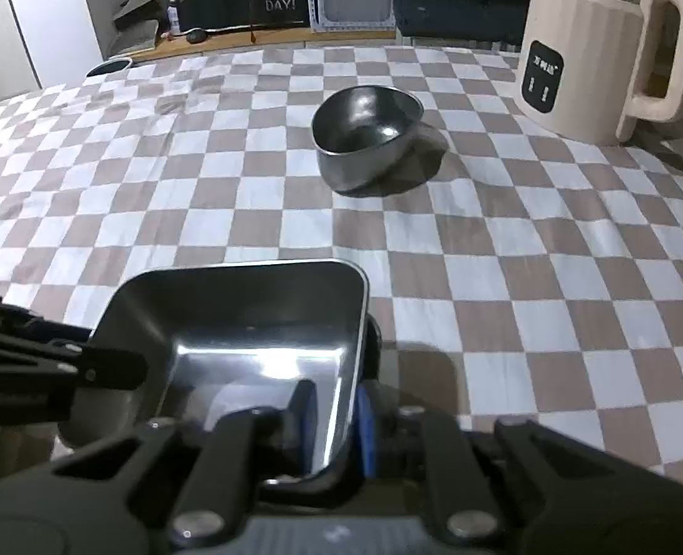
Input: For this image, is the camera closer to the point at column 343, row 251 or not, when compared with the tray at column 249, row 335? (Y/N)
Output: N
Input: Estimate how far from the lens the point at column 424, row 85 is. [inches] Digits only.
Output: 19.3
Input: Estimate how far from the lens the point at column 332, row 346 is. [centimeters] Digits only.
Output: 22.3
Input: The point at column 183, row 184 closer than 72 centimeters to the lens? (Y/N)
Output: Y
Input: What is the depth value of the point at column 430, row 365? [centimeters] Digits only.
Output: 26.9
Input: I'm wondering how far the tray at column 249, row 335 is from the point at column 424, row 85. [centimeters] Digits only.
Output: 38.5
